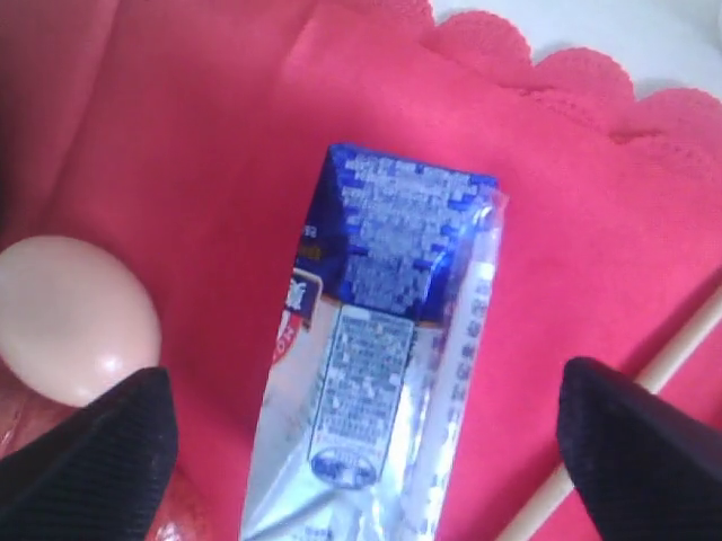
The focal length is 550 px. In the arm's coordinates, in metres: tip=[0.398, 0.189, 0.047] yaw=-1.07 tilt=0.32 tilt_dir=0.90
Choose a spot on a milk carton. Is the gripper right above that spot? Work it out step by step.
Milk carton: pixel (384, 339)
Spot straight below the gripper: (371, 388)
Offset right in the image ≈ 0.003 m
Offset up in the image ≈ 0.011 m
Image right, in the arm's axes = (cos(yaw), sin(yaw)) = (cos(-1.07), sin(-1.07)) = (0.480, -0.877)
Image up, in the arm's axes = (-sin(yaw), cos(yaw)) = (0.877, 0.480)
Move = offset right × image right + offset up × image up = 0.003 × (0.480, -0.877) + 0.011 × (0.877, 0.480) = (0.011, 0.003) m
New position = tip + move = (0.398, 0.189) + (0.011, 0.003) = (0.409, 0.192) m
Length of the move = √(0.011² + 0.003²) = 0.011 m
Lined up (within 0.02 m)? 0.011 < 0.02, so yes
